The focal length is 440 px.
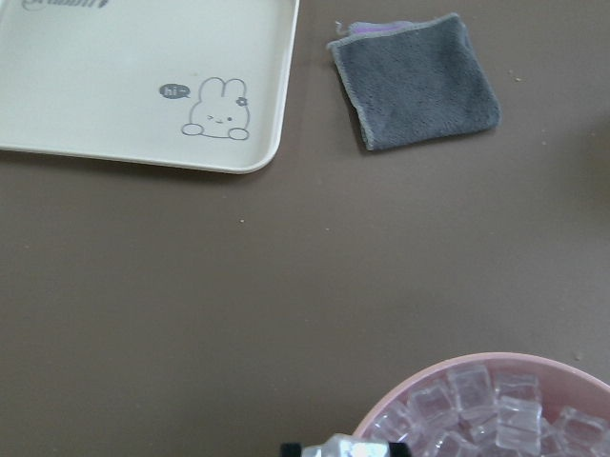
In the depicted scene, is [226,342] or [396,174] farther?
[396,174]

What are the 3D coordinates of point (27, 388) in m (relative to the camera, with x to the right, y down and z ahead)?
(-0.208, 0.121, 0.327)

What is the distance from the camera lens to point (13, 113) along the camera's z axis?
40.1 cm

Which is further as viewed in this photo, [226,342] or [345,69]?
[345,69]

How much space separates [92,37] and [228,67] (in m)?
0.14

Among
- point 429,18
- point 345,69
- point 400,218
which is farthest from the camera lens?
point 429,18

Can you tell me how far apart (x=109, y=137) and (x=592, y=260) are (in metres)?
0.42

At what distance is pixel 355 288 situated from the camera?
35.0 cm

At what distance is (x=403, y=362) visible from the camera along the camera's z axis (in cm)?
33.2

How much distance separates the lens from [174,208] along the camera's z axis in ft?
1.22

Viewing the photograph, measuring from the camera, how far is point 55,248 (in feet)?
1.19

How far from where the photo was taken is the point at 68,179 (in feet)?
1.25

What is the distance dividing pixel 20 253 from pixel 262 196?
203mm

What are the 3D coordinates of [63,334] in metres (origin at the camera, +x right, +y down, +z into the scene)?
(-0.187, 0.083, 0.339)

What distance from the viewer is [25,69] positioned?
41.7 cm

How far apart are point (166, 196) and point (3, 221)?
137mm

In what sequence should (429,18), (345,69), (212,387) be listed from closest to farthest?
(212,387) < (345,69) < (429,18)

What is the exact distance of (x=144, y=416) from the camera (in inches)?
12.62

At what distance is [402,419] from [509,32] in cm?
37.5

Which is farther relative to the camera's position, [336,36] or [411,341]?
[336,36]

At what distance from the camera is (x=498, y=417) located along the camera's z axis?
0.25m

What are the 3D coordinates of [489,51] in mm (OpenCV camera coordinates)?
(176, -168, 422)

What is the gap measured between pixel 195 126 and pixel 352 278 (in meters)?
0.19
